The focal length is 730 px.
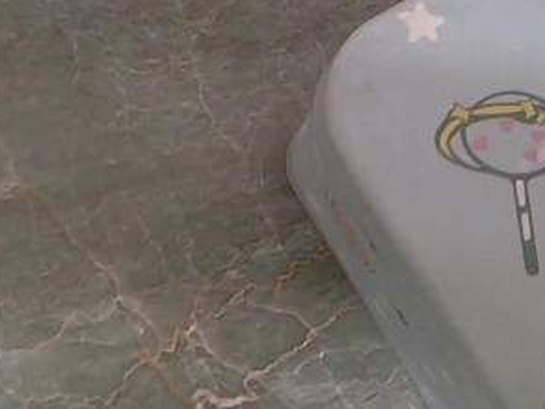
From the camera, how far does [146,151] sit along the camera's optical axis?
17.2cm

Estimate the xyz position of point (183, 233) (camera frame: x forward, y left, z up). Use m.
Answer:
(0.171, 0.020, -0.007)

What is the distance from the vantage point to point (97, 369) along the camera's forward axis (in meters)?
0.168

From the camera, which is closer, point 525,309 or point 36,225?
point 525,309

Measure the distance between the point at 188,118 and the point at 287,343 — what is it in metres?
0.058

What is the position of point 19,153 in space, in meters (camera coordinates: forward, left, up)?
(0.170, 0.058, 0.012)

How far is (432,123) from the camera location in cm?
10.5

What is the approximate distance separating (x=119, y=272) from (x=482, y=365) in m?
0.094

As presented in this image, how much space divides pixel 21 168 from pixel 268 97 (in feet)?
0.194

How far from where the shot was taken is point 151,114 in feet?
0.566

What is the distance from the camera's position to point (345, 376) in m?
0.172

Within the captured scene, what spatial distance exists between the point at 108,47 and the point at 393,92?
0.295 ft

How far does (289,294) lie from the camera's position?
0.173m

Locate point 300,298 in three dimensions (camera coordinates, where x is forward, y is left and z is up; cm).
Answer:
(17.3, -0.7, -2.2)

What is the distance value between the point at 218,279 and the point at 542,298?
0.085 metres

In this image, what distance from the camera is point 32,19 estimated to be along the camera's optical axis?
0.563ft

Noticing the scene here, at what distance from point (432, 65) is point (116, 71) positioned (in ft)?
0.296

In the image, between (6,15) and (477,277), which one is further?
(6,15)

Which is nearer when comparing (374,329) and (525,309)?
(525,309)

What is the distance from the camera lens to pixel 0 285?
0.549 feet

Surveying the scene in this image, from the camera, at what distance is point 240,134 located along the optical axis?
174 millimetres
